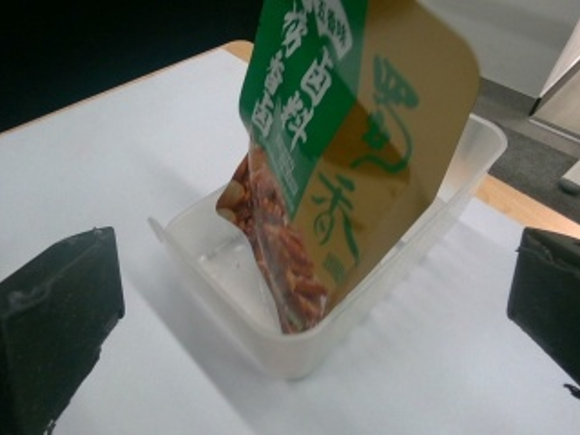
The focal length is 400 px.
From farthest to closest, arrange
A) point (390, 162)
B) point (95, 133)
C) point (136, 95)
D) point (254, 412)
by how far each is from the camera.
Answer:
1. point (136, 95)
2. point (95, 133)
3. point (254, 412)
4. point (390, 162)

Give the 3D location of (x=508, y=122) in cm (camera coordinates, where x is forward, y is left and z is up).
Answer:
(152.1, -83.6, 36.5)

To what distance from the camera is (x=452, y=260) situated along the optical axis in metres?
0.326

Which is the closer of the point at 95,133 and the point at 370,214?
the point at 370,214

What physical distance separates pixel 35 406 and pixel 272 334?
0.138 m

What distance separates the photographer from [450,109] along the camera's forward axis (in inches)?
4.94

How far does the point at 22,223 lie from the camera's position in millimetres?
351

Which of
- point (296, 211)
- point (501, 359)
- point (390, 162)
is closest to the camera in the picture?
point (390, 162)

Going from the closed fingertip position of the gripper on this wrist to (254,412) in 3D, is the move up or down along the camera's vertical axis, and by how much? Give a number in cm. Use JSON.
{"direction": "down", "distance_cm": 11.8}

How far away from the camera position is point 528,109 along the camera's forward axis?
5.036 feet

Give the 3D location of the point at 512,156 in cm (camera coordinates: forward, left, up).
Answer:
(139.4, -77.8, 21.3)

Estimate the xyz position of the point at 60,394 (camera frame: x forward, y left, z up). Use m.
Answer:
(0.064, 0.038, -0.030)

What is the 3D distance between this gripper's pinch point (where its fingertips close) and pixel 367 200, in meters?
0.059

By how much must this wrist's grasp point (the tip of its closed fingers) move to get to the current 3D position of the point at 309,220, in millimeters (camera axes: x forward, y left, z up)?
(92, -4, 5)

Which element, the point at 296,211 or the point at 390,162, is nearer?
the point at 390,162

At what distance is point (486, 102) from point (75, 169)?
162.5 centimetres

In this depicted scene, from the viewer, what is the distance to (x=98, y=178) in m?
0.389

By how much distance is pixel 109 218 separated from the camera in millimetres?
355

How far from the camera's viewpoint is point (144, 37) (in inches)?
46.95

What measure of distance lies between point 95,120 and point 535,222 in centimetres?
47.8

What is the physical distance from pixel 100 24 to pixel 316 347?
1189mm

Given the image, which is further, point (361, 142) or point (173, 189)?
point (173, 189)

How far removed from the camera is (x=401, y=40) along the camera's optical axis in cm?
13.3

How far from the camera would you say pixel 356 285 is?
190mm

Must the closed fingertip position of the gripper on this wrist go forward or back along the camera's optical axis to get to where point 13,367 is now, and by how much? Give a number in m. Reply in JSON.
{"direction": "back", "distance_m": 0.059}

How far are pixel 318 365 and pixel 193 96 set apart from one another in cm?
35.8

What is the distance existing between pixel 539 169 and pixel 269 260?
4.594ft
